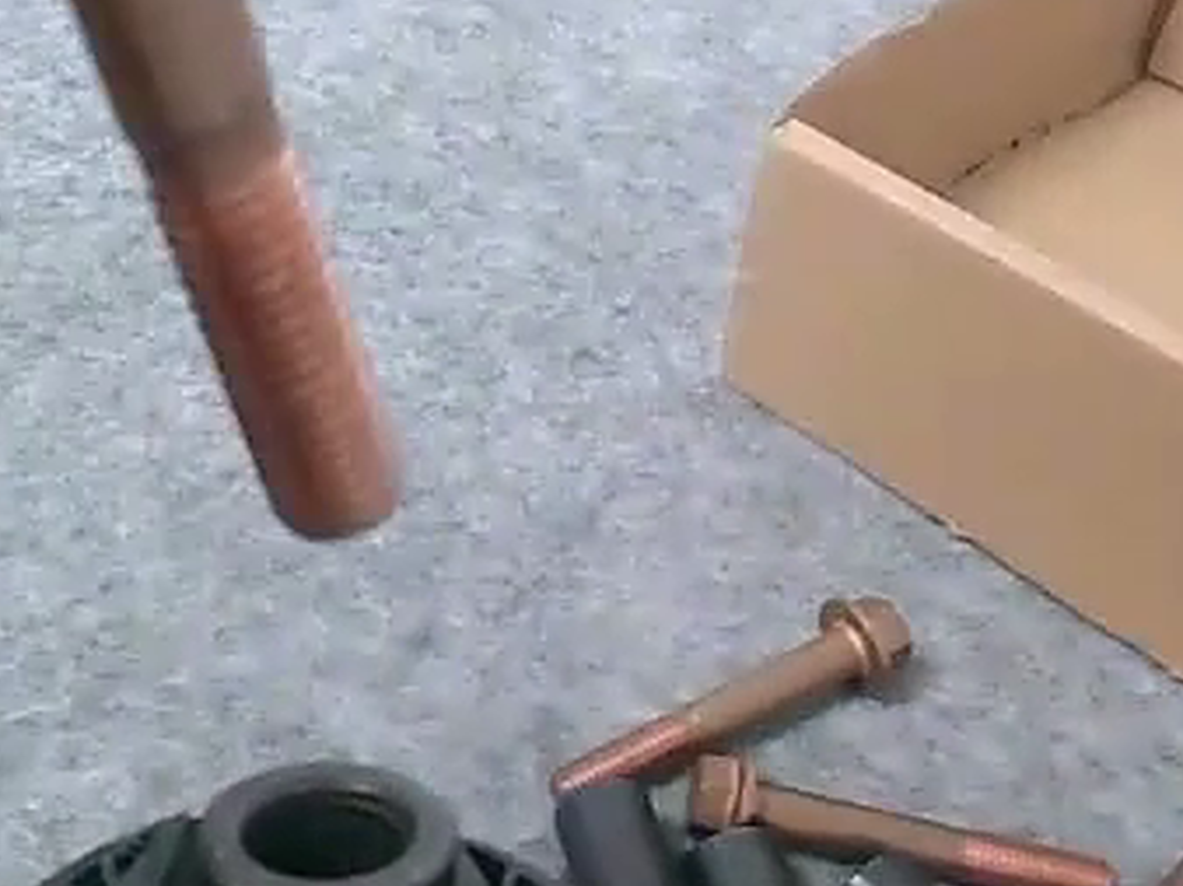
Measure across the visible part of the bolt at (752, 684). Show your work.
Physical span ≈ 7.0 cm
Edges: (564, 763), (903, 622)
Span in the image = √((903 − 564)² + (763 − 622)²) = 367 px
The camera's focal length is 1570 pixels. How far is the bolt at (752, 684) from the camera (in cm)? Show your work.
Distance = focal length × physical span ÷ span in the image = 1570 × 7.0 ÷ 367 = 29.9 cm
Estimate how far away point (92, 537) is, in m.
0.337
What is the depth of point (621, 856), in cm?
27.1
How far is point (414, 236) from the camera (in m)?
0.399
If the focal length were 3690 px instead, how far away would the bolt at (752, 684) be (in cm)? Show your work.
Distance = focal length × physical span ÷ span in the image = 3690 × 7.0 ÷ 367 = 70.4 cm
